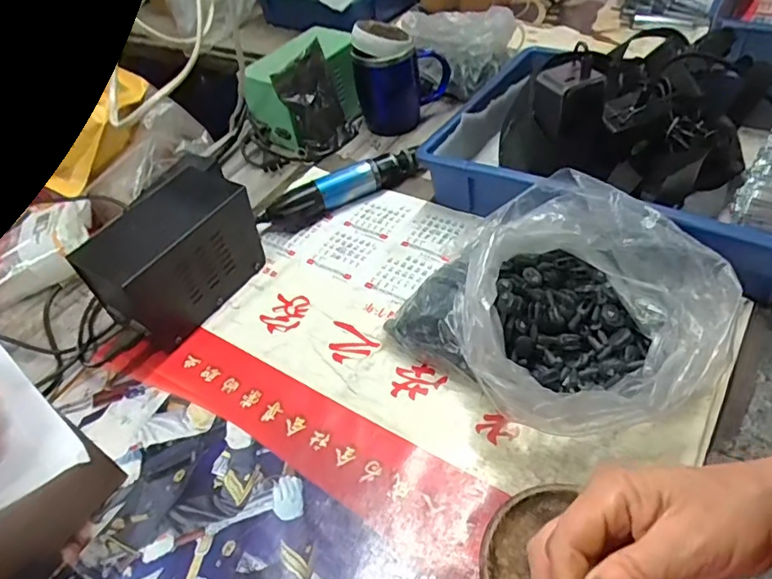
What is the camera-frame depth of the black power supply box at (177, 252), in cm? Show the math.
Edge pixels: (106, 309), (245, 187)
Actual size across the view ≈ 19.8 cm
Apparent size = √((245 - 106)² + (309 - 187)²) = 185 px
Focal length ≈ 540 px
Depth = focal length × actual size / apparent size = 540 × 19.8 / 185 = 57.8 cm
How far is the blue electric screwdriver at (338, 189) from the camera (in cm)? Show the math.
Edge pixels: (256, 222), (416, 154)
Actual size across the view ≈ 21.5 cm
Apparent size = √((416 - 256)² + (222 - 154)²) = 174 px
Depth = focal length × actual size / apparent size = 540 × 21.5 / 174 = 66.7 cm
